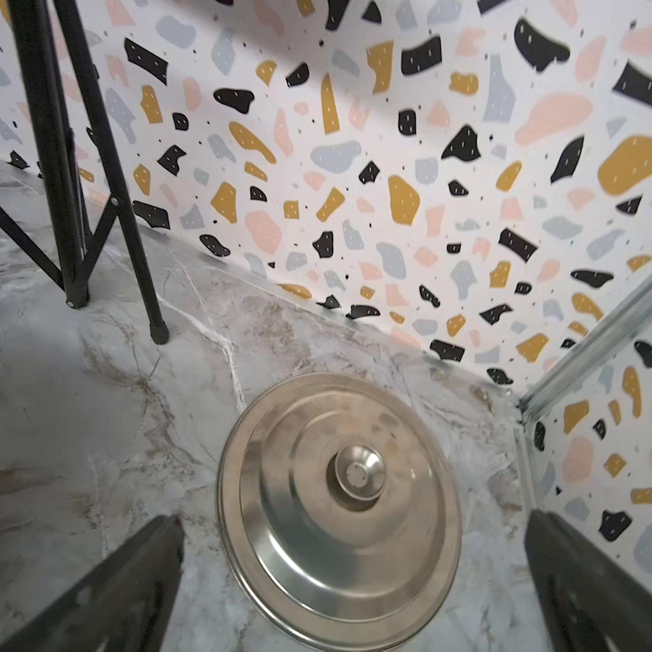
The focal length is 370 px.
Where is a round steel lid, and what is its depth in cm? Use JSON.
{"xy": [340, 519], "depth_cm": 34.8}
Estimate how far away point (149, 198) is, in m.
0.54
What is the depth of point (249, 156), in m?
0.47
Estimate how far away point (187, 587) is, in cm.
28.5
